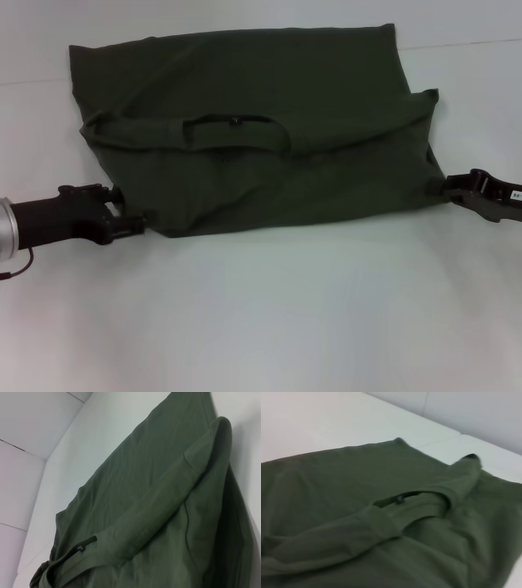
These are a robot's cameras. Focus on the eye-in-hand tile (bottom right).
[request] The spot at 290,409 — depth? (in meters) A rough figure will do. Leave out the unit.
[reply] 0.70
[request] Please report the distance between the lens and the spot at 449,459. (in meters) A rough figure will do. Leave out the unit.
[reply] 0.62
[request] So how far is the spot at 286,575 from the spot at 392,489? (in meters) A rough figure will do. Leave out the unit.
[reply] 0.23
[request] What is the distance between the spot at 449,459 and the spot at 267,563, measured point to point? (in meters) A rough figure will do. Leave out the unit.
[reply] 0.48
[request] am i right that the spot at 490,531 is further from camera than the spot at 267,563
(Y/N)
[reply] Y
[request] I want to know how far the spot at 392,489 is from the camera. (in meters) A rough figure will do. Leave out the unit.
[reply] 0.43
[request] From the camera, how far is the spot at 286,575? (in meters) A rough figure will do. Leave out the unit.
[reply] 0.25
